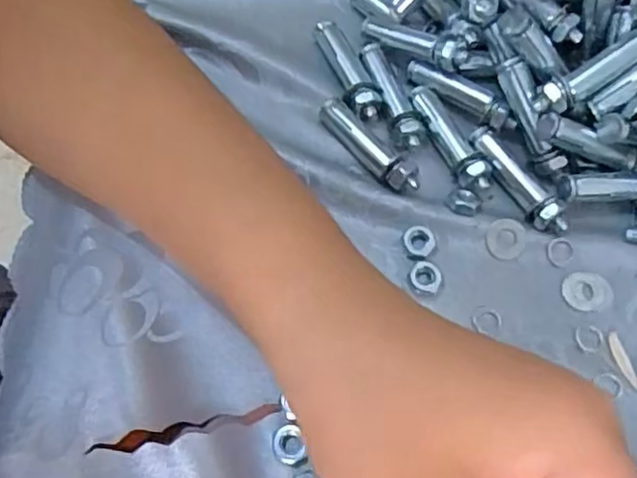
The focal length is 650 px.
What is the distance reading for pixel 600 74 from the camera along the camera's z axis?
0.26 m

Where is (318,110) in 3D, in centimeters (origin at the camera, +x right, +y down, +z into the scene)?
(0.0, -5.7, 28.9)

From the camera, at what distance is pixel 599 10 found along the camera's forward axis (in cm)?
26.8

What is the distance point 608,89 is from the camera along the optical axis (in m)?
0.26

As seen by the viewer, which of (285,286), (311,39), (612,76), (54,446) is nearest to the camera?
(285,286)

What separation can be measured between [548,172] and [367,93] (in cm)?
8.4

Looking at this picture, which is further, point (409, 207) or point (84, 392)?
point (409, 207)

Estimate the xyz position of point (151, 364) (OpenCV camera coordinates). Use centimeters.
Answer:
(-6.3, 4.7, 24.5)

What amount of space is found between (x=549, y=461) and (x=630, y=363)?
0.13 m

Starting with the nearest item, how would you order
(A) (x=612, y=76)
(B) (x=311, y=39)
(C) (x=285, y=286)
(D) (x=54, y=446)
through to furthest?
(C) (x=285, y=286), (D) (x=54, y=446), (A) (x=612, y=76), (B) (x=311, y=39)

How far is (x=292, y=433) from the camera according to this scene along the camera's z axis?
23.5 cm

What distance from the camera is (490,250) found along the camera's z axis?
0.880 ft

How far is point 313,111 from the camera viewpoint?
0.29 metres

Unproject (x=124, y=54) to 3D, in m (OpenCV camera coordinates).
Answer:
(-0.066, -0.063, 0.221)

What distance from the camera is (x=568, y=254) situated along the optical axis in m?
0.27

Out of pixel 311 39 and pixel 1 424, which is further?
pixel 311 39

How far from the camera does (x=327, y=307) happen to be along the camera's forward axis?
0.17 meters

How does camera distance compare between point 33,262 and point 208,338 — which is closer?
point 208,338

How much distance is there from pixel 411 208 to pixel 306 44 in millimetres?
96

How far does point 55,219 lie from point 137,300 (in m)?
0.06

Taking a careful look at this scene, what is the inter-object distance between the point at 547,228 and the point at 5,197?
103.4cm

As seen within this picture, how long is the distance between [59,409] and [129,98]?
0.12 m

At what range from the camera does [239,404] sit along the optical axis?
0.793 feet
